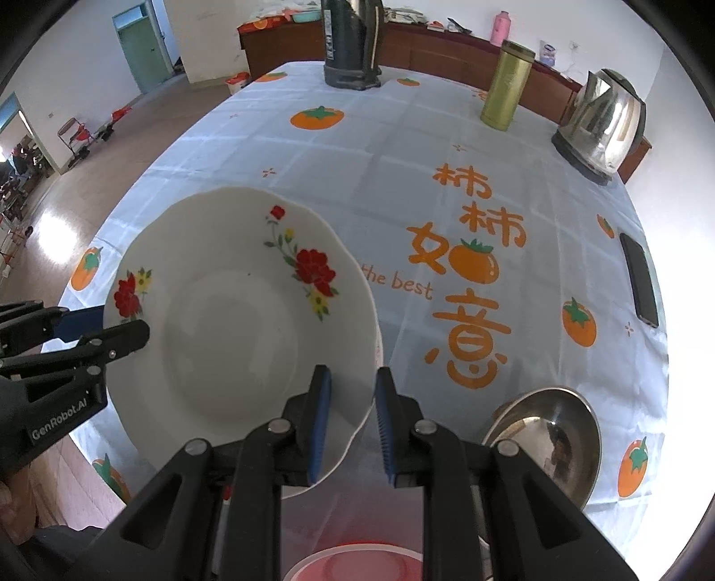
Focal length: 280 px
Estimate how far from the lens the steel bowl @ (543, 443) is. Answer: Around 15.7 cm.
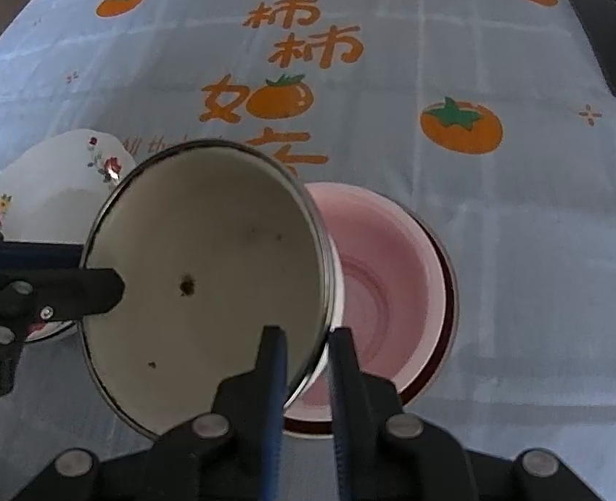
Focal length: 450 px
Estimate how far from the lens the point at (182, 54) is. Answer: Around 40.5 cm.
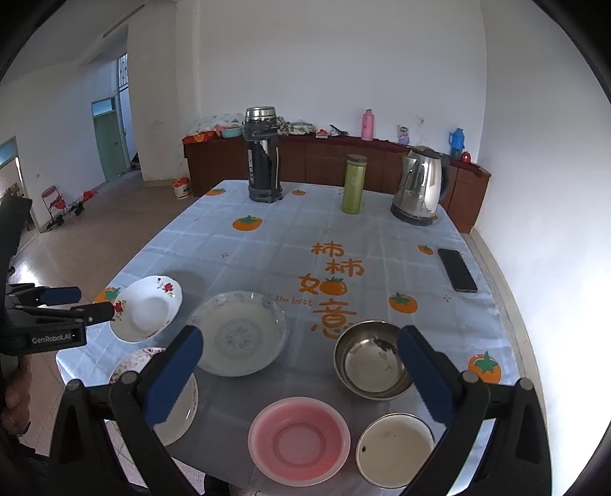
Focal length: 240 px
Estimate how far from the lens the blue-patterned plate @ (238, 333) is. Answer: Around 37.9 cm.
